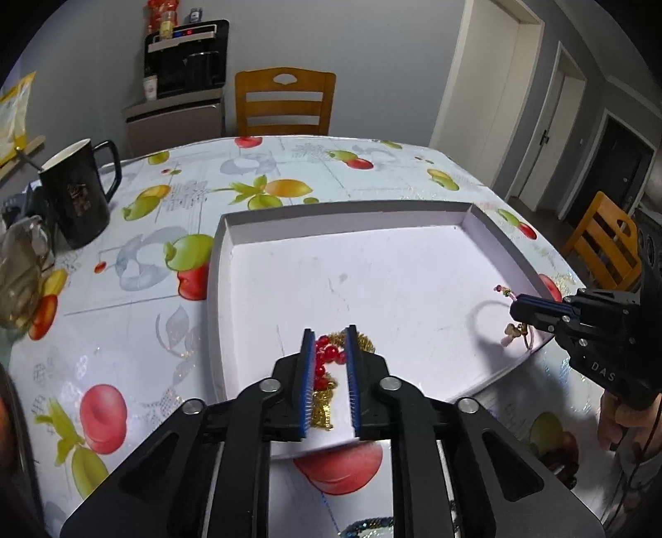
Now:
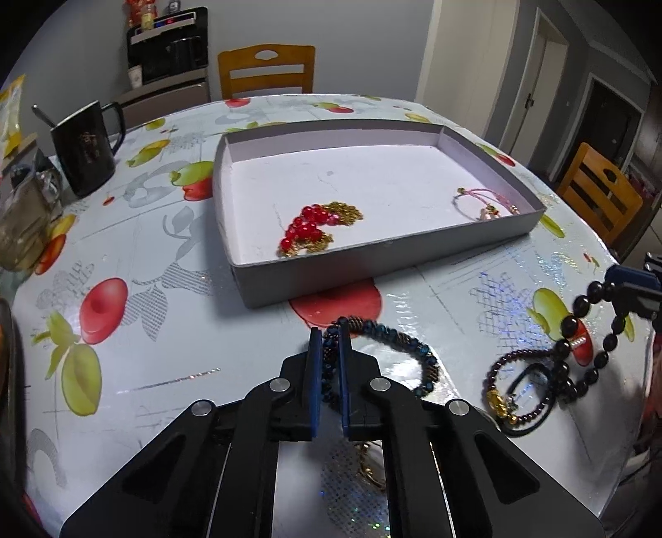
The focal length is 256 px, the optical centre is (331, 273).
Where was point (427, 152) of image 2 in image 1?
[450, 237]
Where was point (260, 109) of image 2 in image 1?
[272, 155]
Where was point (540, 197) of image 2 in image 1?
[559, 281]
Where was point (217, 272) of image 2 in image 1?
hidden
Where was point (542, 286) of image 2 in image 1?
[544, 409]
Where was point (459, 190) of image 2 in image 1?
[481, 299]
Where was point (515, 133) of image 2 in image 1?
[528, 170]
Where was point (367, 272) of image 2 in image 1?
hidden
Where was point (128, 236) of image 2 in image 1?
[120, 333]
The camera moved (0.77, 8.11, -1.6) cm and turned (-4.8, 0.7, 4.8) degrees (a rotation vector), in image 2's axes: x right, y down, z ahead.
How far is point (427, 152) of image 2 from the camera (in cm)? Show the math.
Match in image 1: (450, 237)
Lens distortion: too large to triangulate
Depth by eye ≈ 29.5 cm
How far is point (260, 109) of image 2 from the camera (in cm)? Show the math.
Match in image 1: (272, 155)
Lens distortion: too large to triangulate
Depth by eye ≈ 38.6 cm
